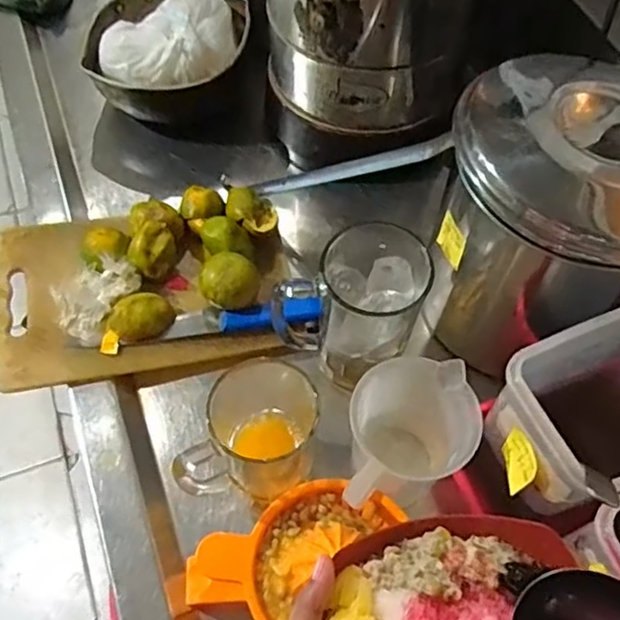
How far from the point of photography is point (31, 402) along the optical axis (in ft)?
4.737

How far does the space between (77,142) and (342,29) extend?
1.188 ft

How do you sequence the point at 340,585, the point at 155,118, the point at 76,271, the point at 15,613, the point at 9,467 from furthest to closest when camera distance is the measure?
1. the point at 9,467
2. the point at 15,613
3. the point at 155,118
4. the point at 76,271
5. the point at 340,585

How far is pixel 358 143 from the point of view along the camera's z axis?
2.288 ft

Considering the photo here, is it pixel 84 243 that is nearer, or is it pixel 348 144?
pixel 84 243

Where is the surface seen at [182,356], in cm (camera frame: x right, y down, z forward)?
(-12.4, 4.6, 58.4)

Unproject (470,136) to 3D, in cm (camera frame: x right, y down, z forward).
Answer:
(11.6, -12.6, 45.5)

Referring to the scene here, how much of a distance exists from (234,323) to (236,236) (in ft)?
0.306

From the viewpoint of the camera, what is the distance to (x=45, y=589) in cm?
125.7

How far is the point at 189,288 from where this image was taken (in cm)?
62.7

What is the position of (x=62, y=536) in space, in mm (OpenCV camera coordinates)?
(-555, 506, 1310)

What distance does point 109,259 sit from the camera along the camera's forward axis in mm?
591

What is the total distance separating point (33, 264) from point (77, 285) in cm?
5.7

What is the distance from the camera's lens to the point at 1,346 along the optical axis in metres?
0.560

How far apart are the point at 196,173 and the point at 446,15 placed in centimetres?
35.6

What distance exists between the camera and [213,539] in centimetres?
45.3

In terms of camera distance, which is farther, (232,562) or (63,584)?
(63,584)

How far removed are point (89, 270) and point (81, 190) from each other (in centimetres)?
16.6

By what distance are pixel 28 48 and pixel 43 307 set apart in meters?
0.443

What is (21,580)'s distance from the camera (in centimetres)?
127.4

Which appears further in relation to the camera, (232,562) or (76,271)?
(76,271)

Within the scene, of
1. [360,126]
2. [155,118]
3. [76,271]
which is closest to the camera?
[76,271]

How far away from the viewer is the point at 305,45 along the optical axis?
24.42 inches
